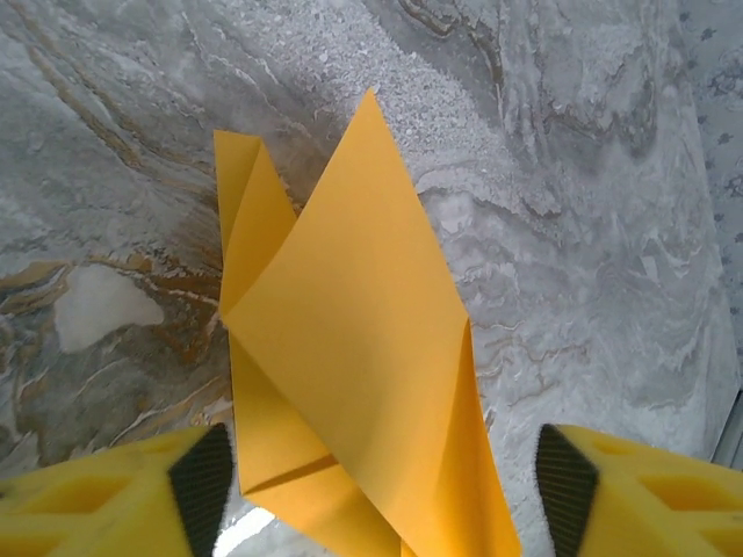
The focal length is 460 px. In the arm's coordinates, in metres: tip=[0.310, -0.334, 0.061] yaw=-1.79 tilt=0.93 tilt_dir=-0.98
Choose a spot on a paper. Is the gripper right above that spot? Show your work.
Paper: pixel (362, 435)
Spot straight below the gripper: (355, 444)
Gap right in the picture ≈ 0.003 m
Gap up in the picture ≈ 0.002 m
Picture right, in the arm's axes = (cos(yaw), sin(yaw)) = (cos(-1.79), sin(-1.79)) = (-0.217, -0.976)
Picture up, in the arm's axes = (-sin(yaw), cos(yaw)) = (0.976, -0.217)
Move = gap right * picture right + gap up * picture up = 0.003 * (-0.217, -0.976) + 0.002 * (0.976, -0.217) = (0.001, -0.003) m
New position = tip + move = (0.310, -0.334) + (0.001, -0.003) = (0.311, -0.337) m
Length of the move = sqrt(0.001^2 + (-0.003)^2) = 0.003 m
Lined up (within 0.02 m)? 0.003 < 0.02, so yes
